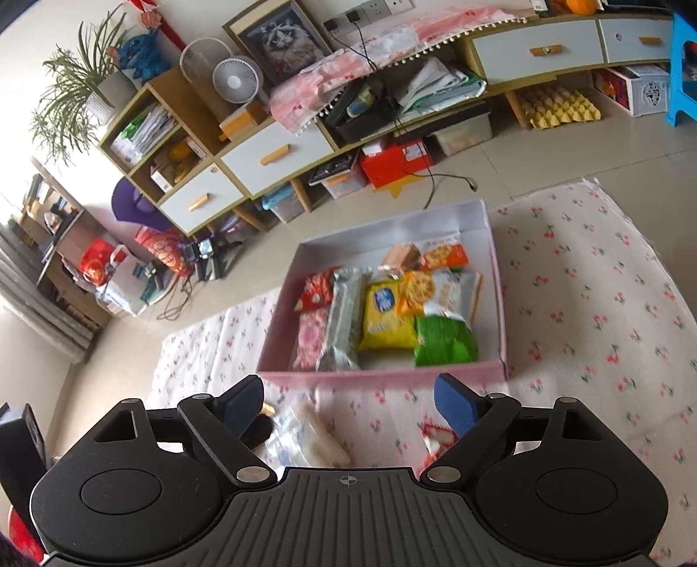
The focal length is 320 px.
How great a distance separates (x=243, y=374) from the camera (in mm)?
405

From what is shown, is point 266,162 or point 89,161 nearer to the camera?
point 266,162

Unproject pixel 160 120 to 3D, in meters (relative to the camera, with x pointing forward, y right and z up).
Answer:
(0.841, -0.640, 0.610)

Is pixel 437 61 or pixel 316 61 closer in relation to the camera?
pixel 437 61

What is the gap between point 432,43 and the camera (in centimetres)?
67.2

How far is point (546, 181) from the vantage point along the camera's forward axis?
0.731 metres

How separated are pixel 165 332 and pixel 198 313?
273 mm

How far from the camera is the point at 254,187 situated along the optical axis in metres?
1.094

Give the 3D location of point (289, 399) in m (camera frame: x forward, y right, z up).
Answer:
(0.344, -0.067, -0.109)

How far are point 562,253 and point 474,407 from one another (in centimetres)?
27.0

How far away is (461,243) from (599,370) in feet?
0.687

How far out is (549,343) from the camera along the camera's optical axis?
243 millimetres

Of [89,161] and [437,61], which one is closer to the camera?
[437,61]

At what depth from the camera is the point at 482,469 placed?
6.1cm

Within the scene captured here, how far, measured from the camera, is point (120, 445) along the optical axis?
2.20 inches

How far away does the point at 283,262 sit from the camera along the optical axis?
3.686ft

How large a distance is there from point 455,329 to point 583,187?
25.2 centimetres

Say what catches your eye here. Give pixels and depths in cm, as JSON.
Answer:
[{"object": "red-and-white pack", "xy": [438, 438], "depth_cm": 23.3}, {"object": "pink box", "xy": [384, 377], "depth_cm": 26.8}]
